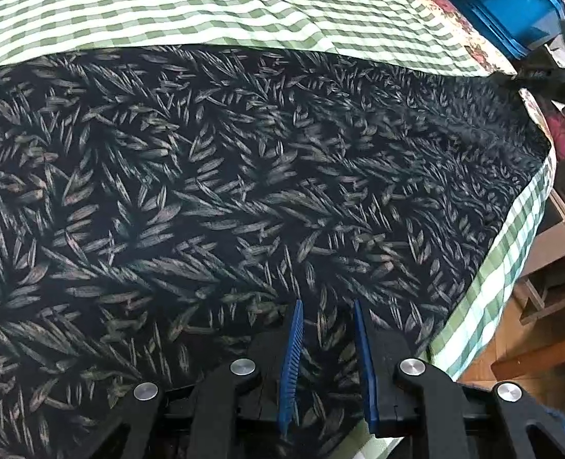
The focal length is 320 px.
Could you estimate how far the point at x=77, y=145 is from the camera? 0.123 meters.
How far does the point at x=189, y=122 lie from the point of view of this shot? Around 0.154 meters.
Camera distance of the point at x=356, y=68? Its depth is about 0.232 meters.
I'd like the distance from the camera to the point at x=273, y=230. About 0.142 meters from the camera.
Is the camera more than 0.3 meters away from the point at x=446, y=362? no
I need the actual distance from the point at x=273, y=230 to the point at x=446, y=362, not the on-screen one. approx 0.124 meters
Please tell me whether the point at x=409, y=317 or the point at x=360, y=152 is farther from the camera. That would be the point at x=360, y=152.
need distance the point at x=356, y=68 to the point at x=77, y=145 I'd say 0.211 meters.
